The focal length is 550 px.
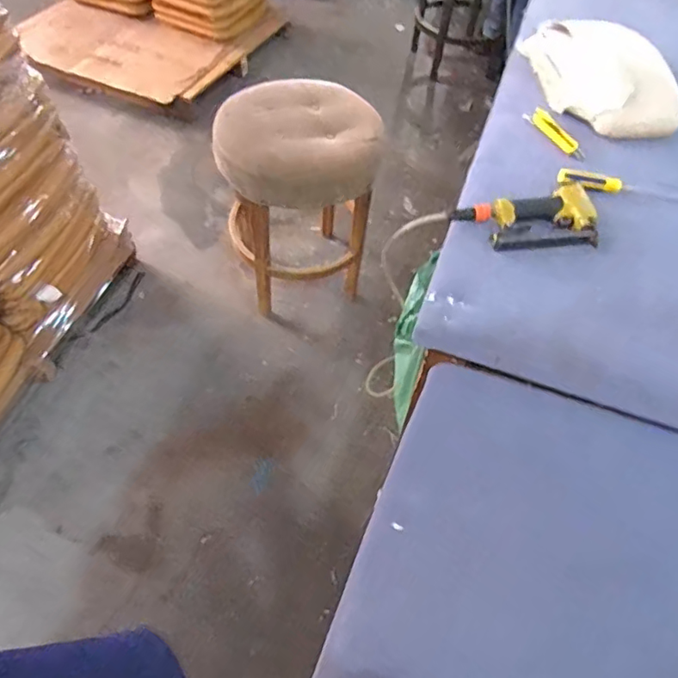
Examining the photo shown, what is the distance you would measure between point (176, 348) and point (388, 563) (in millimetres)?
1217

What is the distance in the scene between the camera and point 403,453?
0.75 m

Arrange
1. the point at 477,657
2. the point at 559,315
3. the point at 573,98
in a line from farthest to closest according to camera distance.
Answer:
1. the point at 573,98
2. the point at 559,315
3. the point at 477,657

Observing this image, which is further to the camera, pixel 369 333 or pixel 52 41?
pixel 52 41

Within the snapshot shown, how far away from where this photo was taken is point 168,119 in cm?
231.9

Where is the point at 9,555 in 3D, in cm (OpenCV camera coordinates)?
(-80.3, 52.6, 135.3)

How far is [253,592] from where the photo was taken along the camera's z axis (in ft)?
4.31

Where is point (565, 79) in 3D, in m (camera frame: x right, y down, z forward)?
(0.509, -0.582, 1.240)

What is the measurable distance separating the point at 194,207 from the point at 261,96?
0.82 meters

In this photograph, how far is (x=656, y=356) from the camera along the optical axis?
0.80 metres

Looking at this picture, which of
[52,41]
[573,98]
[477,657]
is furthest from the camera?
[52,41]

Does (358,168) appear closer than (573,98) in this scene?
No

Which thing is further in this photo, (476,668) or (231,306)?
(231,306)

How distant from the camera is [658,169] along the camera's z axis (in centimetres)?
111.3

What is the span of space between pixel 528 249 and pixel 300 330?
3.227 feet

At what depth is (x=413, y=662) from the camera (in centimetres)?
62.5

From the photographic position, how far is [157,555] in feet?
4.49

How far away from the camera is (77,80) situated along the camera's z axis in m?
2.37

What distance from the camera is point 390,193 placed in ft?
7.40

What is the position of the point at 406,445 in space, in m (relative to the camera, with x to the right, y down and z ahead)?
(0.092, 0.145, 0.757)

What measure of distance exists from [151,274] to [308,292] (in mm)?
532

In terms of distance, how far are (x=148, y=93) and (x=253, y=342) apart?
1.37m

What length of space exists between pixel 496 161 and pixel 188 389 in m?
1.07
